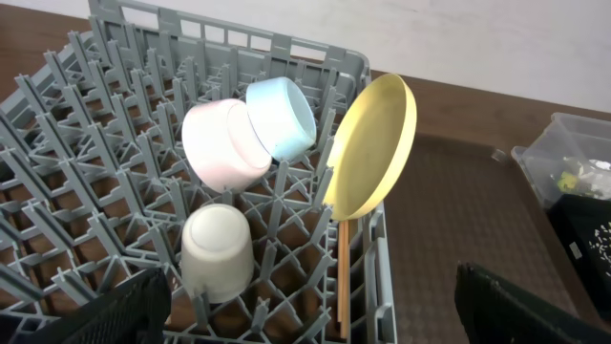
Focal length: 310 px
Do you know how far the fingertips are from the light blue bowl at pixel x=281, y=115? [metres]
0.295 metres
